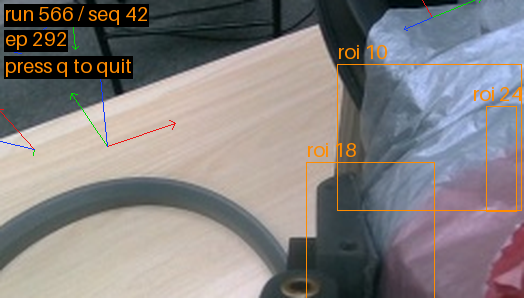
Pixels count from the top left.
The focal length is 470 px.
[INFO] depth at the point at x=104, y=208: 38 cm
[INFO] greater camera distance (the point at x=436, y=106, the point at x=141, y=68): the point at x=141, y=68
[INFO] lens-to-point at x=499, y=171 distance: 7 cm
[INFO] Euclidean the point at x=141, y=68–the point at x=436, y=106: 137 cm
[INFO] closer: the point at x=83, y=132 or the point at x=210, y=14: the point at x=83, y=132
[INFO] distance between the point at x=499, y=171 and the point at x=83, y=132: 40 cm
